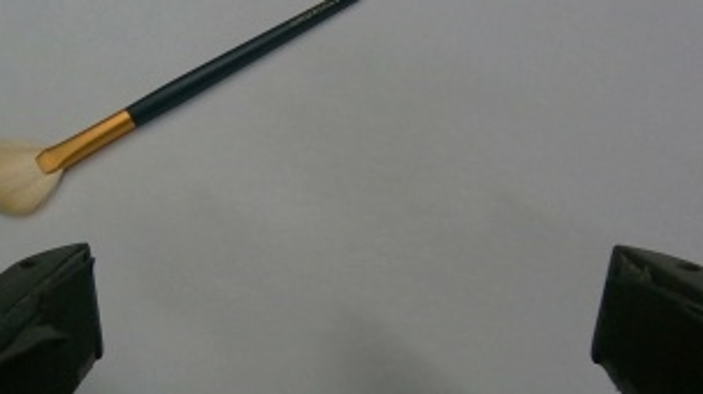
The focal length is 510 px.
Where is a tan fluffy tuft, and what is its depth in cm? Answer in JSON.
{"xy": [19, 186], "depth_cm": 17.8}
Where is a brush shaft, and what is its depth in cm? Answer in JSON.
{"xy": [175, 93], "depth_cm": 18.7}
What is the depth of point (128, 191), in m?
0.178
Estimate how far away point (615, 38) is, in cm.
19.4
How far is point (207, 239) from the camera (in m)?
0.170
